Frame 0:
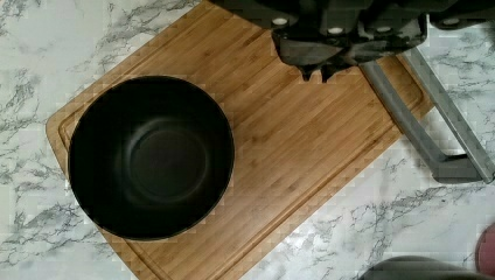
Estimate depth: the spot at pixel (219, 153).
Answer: I'd estimate 41.3 cm.
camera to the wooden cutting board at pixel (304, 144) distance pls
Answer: It's about 43.0 cm away.
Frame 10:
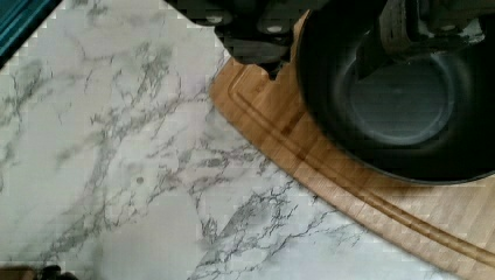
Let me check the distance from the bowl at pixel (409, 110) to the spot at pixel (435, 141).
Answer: They're about 3.3 cm apart.
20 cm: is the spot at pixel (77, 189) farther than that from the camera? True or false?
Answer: True.
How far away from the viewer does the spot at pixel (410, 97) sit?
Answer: Estimated at 30.3 cm.
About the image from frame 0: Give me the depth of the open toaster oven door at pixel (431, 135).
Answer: Roughly 43.3 cm.
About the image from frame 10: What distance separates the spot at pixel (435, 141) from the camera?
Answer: It's 28.7 cm away.
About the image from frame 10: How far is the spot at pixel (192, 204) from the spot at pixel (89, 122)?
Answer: The distance is about 13.3 cm.
